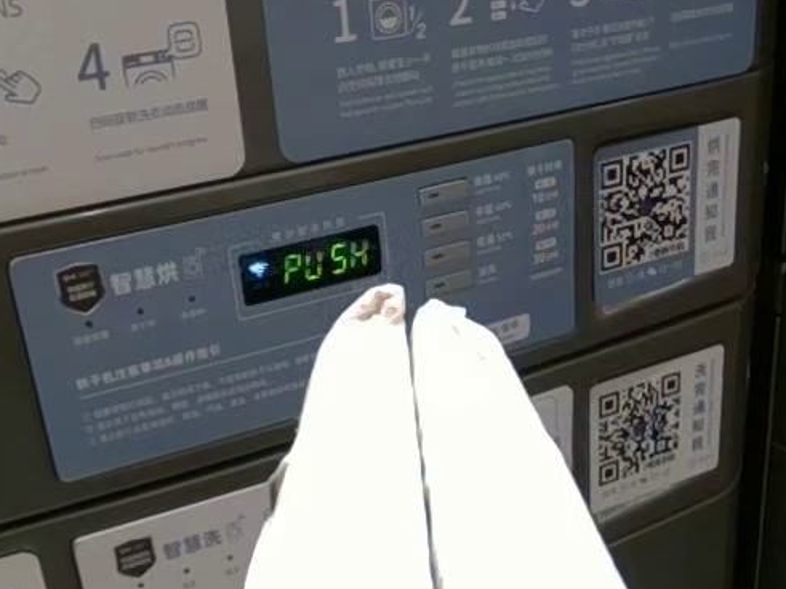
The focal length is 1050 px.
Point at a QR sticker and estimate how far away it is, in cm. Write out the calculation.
Position in the image: (649, 176)
Edge pixels: (645, 149), (647, 261)
Span in pixels = sqrt((647 - 645)^2 + (261 - 149)^2) = 112 px
True span ≈ 6.1 cm
Depth = focal length * true span / span in pixels = 1050 * 6.1 / 112 = 57.2 cm
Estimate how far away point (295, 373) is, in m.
0.499
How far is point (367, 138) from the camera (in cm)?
47.3
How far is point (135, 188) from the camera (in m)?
0.438
